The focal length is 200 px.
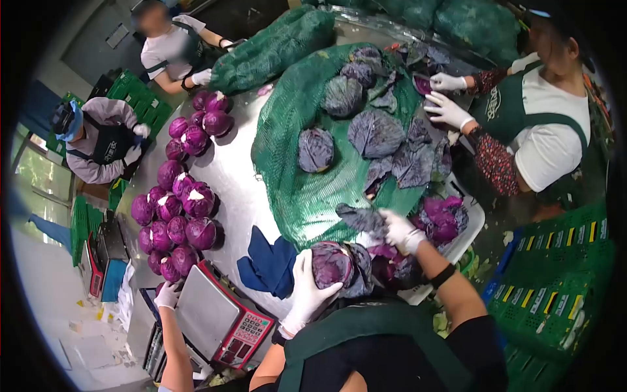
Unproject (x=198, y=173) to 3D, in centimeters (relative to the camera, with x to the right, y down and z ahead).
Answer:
(-49.0, -8.1, 73.6)

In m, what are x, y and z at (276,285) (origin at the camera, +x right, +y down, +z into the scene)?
(-0.112, 0.264, 0.525)

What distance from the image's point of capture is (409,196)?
0.556 meters

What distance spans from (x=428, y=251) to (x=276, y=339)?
1.260ft

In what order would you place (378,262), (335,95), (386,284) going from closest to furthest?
(335,95), (386,284), (378,262)

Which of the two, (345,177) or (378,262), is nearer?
(345,177)

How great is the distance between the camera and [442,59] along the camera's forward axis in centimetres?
66.3

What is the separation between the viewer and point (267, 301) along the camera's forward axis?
0.565 m

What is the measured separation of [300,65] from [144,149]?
3.614ft

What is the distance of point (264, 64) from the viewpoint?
72.2cm

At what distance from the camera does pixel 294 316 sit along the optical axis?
38.2cm

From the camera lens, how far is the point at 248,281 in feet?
1.823

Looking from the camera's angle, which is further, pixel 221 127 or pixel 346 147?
pixel 221 127

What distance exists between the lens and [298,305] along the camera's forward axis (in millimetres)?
397

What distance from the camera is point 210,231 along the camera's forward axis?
0.582m

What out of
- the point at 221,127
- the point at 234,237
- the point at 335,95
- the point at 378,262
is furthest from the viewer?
the point at 378,262

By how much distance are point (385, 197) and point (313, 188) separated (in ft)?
0.717

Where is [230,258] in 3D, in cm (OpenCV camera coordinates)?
(-29.4, 22.3, 62.0)

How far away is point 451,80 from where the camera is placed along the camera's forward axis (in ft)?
1.650

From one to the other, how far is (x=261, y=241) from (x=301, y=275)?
0.727 feet

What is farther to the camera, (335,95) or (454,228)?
(454,228)

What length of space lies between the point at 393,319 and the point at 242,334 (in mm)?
487

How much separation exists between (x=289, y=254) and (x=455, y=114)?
669mm
